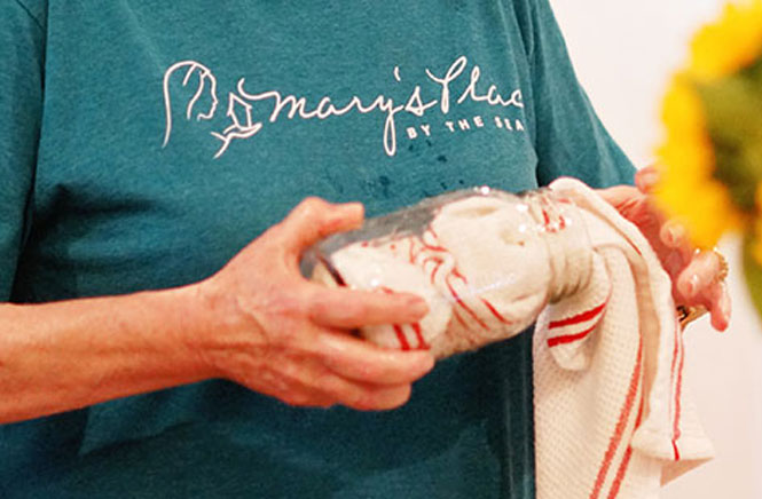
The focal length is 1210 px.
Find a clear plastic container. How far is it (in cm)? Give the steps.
Position in the image: (463, 264)
Endpoints: (316, 280), (589, 248)
Apparent span = √((589 - 316)² + (280 - 248)²) = 275 px
Real span ≈ 17.8 cm
Distance from the camera = focal length × real span / apparent span = 1210 × 17.8 / 275 = 78.3 cm
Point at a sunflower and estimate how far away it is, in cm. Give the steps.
Position in the image: (691, 169)
Endpoints: (675, 78), (707, 247)
Apparent span = √((707 - 675)² + (247 - 78)²) = 172 px
Real span ≈ 6.9 cm
Distance from the camera = focal length × real span / apparent span = 1210 × 6.9 / 172 = 48.5 cm
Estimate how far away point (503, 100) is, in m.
1.00
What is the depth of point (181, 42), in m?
0.90
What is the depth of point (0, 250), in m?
0.85
